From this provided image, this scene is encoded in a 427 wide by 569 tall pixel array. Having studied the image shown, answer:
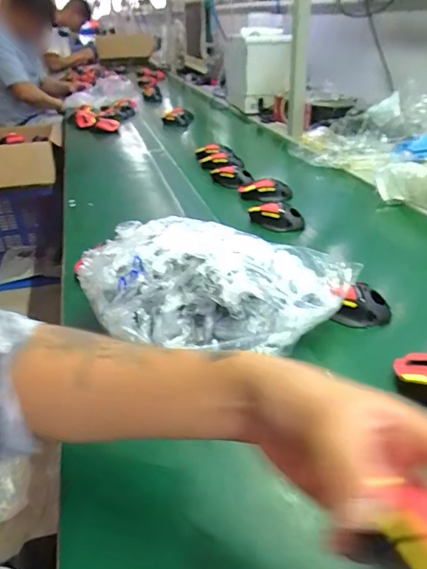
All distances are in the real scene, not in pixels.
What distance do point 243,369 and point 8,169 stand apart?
164.0 centimetres

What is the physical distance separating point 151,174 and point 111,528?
0.958m

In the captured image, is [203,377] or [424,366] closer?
[203,377]

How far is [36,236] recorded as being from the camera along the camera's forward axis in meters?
2.029

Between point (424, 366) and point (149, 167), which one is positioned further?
point (149, 167)

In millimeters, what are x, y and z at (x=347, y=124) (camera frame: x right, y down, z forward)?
(360, -428, 1128)

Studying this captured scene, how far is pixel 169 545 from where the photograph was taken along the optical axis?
0.358 meters

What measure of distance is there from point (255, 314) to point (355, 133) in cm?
83.9

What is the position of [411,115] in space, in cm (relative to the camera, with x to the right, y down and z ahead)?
(49.1, -42.0, 104.5)

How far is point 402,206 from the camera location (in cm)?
84.2

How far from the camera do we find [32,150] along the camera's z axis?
1638mm

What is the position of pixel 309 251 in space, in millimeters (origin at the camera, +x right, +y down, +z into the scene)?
(123, -42, 538)

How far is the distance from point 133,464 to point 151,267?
8.80 inches

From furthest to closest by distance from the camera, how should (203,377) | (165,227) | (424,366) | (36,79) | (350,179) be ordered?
(36,79), (350,179), (165,227), (424,366), (203,377)

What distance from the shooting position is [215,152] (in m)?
1.114

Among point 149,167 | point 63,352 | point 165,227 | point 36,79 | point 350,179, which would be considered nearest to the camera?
point 63,352

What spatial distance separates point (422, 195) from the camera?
0.825 metres

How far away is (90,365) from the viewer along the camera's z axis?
1.089ft

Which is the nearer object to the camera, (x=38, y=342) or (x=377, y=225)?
(x=38, y=342)

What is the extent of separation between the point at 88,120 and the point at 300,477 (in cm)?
148.9

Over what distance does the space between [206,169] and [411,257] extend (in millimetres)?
582

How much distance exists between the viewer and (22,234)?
6.632ft

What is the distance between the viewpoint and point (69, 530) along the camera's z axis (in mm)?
366
